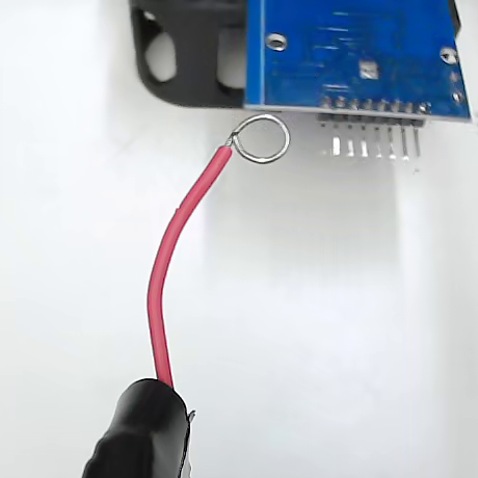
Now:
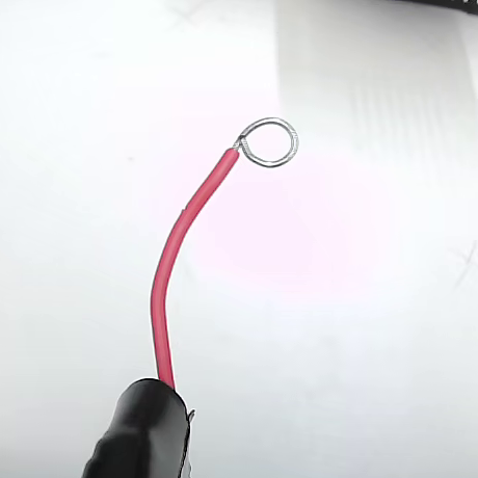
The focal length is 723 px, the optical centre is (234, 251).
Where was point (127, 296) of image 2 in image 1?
[77, 423]
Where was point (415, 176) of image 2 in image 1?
[331, 301]
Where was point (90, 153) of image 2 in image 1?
[42, 292]
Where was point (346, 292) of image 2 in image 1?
[261, 416]
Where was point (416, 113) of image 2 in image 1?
[337, 236]
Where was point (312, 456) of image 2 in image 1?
out of view
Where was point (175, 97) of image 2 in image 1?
[113, 234]
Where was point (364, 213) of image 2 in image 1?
[280, 342]
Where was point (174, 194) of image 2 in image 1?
[113, 331]
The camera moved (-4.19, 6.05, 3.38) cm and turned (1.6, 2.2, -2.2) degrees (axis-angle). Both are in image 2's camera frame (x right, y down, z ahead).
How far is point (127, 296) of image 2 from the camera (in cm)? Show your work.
Same point in image 1: (77, 423)
Lens distortion: too large to triangulate
Estimated depth: about 24.3 cm
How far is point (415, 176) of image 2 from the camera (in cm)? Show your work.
Same point in image 1: (331, 301)
Lens distortion: too large to triangulate
Estimated depth: about 27.0 cm
